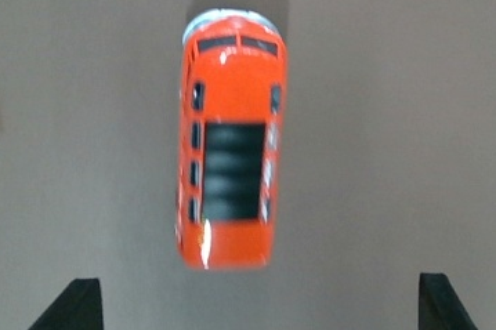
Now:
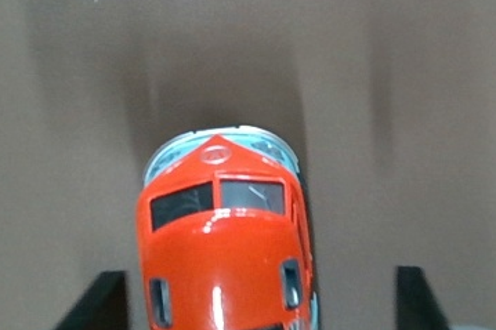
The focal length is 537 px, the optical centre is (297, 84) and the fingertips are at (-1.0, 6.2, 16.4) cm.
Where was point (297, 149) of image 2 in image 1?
[281, 34]
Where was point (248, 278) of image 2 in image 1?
[252, 90]
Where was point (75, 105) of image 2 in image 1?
out of view
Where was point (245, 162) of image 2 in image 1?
[254, 29]
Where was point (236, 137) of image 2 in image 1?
[248, 16]
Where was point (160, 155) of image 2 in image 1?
[197, 19]
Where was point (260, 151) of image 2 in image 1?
[263, 25]
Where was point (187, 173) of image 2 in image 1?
[219, 29]
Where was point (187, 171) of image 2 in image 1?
[219, 28]
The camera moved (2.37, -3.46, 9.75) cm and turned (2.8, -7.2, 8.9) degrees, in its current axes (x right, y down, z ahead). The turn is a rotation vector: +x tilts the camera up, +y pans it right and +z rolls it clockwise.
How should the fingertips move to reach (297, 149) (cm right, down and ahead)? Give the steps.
Same point in image 1: (281, 34)
Lens distortion: small
Corrected for the turn = (281, 34) rotated by (-2.8, 7.2, -8.9) degrees = (343, 58)
Parallax in y = 58 - 149 = -91 px
Pixels from centre = 58 - 84 = -26 px
Depth = (focal length × move down - pixels from centre × move ahead) / parallax = (537 × (-3.46) - (-26) × 9.75) / (-91) = (-1858.02 - (-253.5)) / (-91) = -1604.52 / (-91) = 17.6 cm
Right of the camera = (x - centre x) × depth / focal length = (297 - 297) × 17.6 / 537 = 0.0 cm
Down from the camera = (y - centre y) × depth / focal length = (149 - 84) × 17.6 / 537 = 2.1 cm
Offset = (right, down, depth) - fingertips = (0.0, 2.1, 17.6) - (-1.0, 6.2, 16.4) = (1.0, -4.1, 1.2) cm
Would closing now pinch that exact spot? no
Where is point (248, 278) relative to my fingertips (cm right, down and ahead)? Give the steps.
Same point in image 1: (252, 90)
Lens distortion: small
Corrected for the turn = (252, 90) rotated by (-2.8, 7.2, -8.9) degrees = (323, 118)
Parallax in y = 118 - 278 = -160 px
Pixels from centre = 118 - 84 = 34 px
Depth = (focal length × move down - pixels from centre × move ahead) / parallax = (537 × (-3.46) - 34 × 9.75) / (-160) = (-1858.02 - 331.5) / (-160) = -2189.52 / (-160) = 13.7 cm
Right of the camera = (x - centre x) × depth / focal length = (248 - 297) × 13.7 / 537 = -1.3 cm
Down from the camera = (y - centre y) × depth / focal length = (278 - 84) × 13.7 / 537 = 4.9 cm
Offset = (right, down, depth) - fingertips = (-1.3, 4.9, 13.7) - (-1.0, 6.2, 16.4) = (-0.3, -1.3, -2.7) cm
Would closing now pinch that exact spot? maybe
